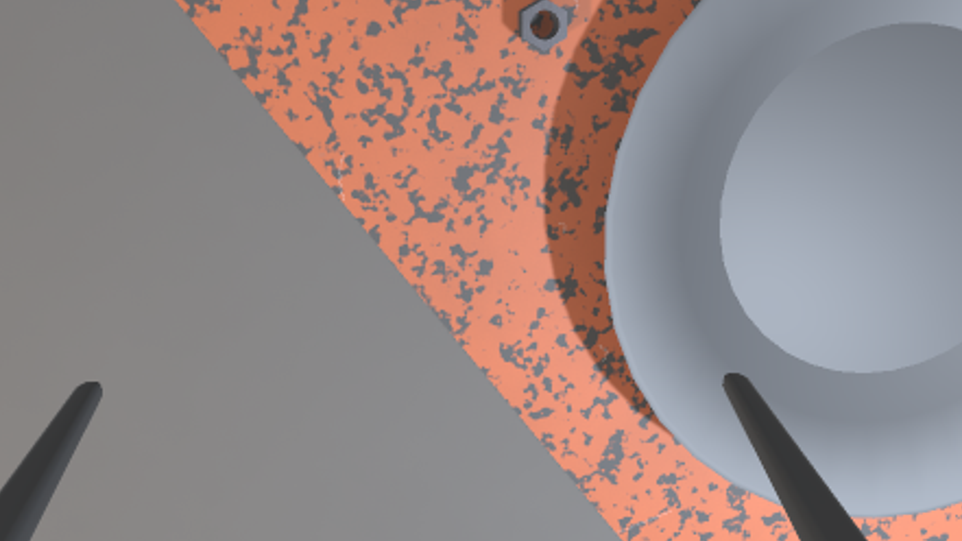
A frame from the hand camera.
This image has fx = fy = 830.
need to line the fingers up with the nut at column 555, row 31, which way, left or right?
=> Right.
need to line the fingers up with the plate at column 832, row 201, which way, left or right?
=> Right.
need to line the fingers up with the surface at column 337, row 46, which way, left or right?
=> Left.
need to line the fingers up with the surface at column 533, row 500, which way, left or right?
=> Right.
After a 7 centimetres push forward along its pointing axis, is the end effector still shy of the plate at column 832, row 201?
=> yes
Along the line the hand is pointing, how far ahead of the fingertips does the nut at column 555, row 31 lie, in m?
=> Still 0.172 metres.
